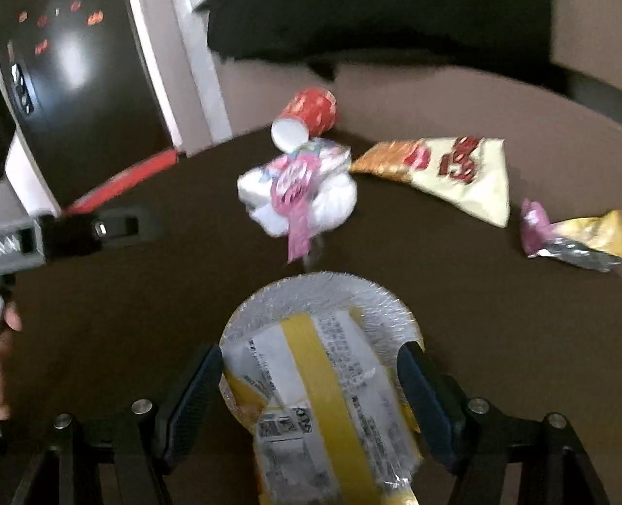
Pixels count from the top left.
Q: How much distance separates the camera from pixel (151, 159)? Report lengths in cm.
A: It's about 193.8cm away.
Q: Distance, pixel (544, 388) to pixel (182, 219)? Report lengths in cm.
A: Roughly 31.8cm.
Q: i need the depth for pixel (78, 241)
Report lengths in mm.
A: I'd estimate 95mm.
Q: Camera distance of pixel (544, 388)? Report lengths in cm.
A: About 11.4cm from the camera.
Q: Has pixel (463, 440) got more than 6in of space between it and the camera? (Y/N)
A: N
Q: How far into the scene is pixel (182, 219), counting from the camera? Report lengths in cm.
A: That's 27.3cm.
